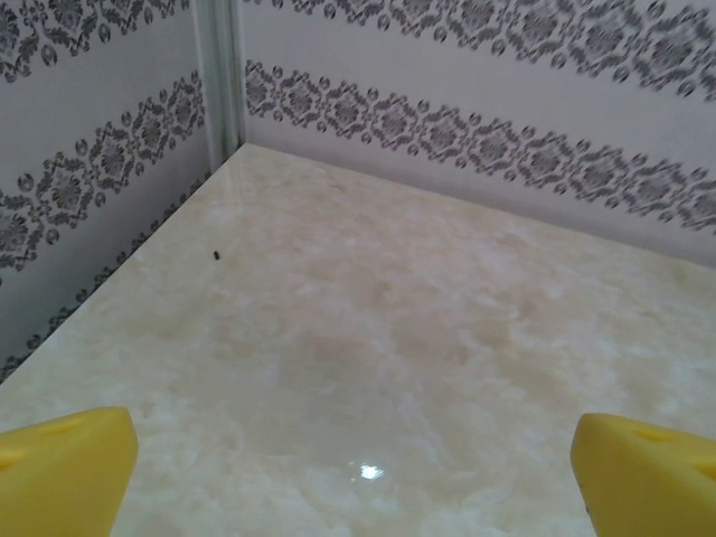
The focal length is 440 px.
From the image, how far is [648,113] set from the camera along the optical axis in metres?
0.434

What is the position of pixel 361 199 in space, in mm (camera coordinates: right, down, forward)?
(13, -87, 527)

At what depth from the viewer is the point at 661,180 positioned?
471mm

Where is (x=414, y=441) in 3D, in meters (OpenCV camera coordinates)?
(0.047, 0.126, 0.326)

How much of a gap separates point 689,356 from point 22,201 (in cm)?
60.4

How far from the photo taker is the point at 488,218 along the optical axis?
0.526m

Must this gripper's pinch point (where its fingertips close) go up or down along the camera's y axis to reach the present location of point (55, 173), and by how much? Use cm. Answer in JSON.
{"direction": "up", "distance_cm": 12.0}

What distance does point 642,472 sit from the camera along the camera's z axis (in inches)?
2.91

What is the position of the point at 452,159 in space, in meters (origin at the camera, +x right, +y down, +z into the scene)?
(0.122, -0.136, 0.530)

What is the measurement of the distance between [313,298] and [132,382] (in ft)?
0.543

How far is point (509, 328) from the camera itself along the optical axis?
411 millimetres

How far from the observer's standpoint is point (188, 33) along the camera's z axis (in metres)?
0.481

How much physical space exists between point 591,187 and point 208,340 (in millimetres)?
443

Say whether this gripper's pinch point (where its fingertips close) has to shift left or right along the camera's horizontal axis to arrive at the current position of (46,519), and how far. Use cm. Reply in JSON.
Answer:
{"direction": "left", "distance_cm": 5.0}

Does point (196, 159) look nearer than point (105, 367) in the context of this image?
No

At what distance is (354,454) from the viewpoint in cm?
31.6

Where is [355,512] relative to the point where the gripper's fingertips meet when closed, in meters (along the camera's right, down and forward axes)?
(0.002, 0.125, 0.195)

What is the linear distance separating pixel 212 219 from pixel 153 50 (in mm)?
178

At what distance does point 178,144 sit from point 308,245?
0.681ft

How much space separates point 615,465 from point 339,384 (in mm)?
285

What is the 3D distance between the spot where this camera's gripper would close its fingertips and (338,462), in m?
0.239

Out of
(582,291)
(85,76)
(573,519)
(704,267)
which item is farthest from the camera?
(704,267)

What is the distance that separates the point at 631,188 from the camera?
0.486 metres

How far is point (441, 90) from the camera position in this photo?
482mm

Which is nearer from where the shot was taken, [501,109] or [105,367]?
[105,367]

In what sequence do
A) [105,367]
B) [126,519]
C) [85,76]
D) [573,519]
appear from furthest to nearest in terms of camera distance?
[85,76], [105,367], [573,519], [126,519]
